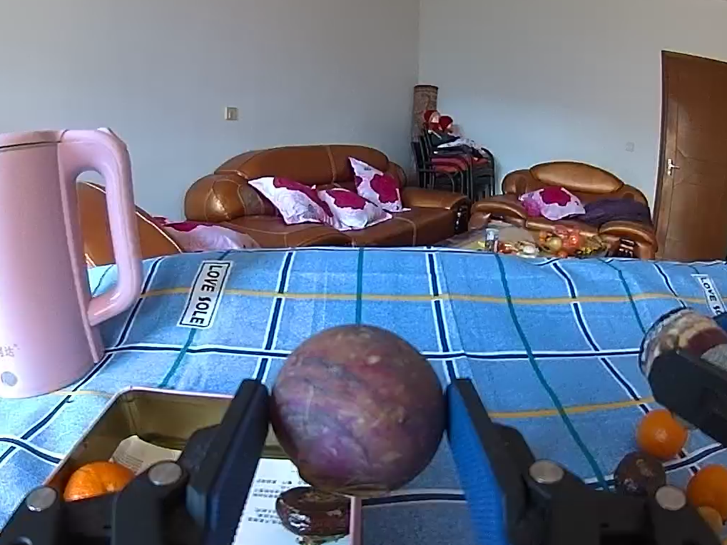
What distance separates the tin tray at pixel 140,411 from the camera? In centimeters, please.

25 cm

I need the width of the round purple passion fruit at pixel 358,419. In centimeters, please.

4 cm

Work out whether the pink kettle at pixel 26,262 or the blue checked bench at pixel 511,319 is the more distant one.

The blue checked bench

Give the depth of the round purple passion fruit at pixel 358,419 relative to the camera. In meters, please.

0.10 m

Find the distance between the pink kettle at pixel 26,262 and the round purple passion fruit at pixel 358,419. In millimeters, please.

315 mm

